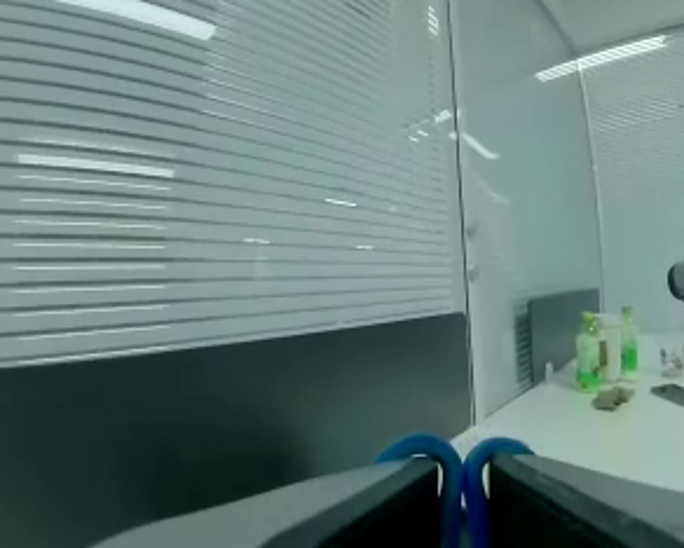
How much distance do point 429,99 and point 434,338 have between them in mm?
485

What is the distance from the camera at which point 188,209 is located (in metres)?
0.403

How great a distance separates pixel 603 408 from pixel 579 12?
83.85 inches

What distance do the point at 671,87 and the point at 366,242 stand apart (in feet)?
6.072

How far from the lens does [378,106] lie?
58.8 centimetres

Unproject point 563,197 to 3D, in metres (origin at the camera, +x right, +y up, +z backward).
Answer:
(0.806, 0.299, -1.118)

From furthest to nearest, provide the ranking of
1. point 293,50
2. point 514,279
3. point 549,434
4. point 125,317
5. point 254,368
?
point 514,279, point 549,434, point 293,50, point 254,368, point 125,317

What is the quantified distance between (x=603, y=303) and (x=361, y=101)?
1.611m

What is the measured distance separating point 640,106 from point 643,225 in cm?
64.4

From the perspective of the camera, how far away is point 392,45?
619mm

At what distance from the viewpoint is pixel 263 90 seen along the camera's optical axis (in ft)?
1.519

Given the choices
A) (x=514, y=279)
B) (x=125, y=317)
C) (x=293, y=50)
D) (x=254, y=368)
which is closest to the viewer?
(x=125, y=317)

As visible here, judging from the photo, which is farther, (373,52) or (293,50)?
(373,52)

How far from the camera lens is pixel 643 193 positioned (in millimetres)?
1283

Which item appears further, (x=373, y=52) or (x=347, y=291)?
(x=373, y=52)

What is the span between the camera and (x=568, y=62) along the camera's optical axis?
4.568ft

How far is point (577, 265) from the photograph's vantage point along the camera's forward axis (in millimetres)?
1168

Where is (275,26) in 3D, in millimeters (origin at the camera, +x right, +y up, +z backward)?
(-115, 354, -472)

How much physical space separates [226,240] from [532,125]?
3.407 feet

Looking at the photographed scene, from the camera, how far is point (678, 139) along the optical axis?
111.8cm

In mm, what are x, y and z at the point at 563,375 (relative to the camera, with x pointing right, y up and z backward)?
(640, -310, -874)

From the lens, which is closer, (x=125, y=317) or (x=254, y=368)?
(x=125, y=317)

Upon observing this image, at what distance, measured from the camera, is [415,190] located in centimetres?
63.0
